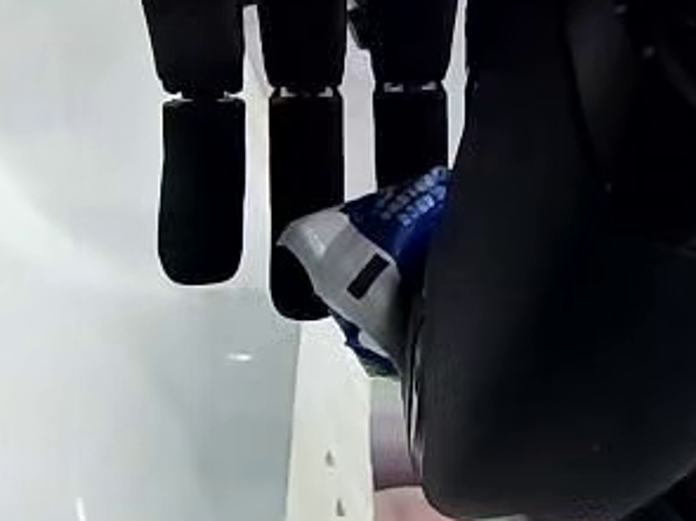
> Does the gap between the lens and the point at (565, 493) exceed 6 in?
no
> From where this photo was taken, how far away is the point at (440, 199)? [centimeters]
11.7 cm
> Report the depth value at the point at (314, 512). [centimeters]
46.4 cm
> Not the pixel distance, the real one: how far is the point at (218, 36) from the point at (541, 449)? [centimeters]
9.6 cm
